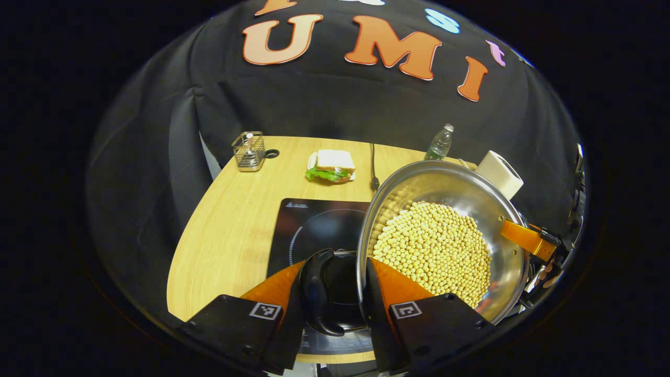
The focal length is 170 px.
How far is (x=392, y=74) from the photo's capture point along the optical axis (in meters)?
0.46

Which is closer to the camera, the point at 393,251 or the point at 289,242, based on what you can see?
the point at 393,251

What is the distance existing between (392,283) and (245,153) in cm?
48.0

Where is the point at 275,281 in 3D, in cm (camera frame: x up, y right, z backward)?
(-7.2, -4.1, -9.6)

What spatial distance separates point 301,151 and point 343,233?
0.40m

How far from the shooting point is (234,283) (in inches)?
8.44

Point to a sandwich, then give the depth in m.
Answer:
(330, 167), 0.441 m

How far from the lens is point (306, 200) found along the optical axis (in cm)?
33.9

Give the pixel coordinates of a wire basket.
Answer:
[247,151]

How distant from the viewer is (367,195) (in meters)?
0.44

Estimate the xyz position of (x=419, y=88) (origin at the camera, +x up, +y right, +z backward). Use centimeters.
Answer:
(44.8, 33.1, -47.3)

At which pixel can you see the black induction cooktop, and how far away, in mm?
[313, 225], 293 mm

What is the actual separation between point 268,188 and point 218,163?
0.59 meters

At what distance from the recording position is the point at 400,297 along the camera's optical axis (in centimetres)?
7.3

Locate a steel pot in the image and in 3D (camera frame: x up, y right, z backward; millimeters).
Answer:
[445,183], at (12, 165, -210)

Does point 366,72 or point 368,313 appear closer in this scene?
point 368,313

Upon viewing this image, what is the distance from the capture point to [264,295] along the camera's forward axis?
0.08 metres

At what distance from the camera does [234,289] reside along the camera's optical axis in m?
0.20

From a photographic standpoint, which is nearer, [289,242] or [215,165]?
[289,242]

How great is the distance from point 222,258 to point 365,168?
0.48m

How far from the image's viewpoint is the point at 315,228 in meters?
0.29
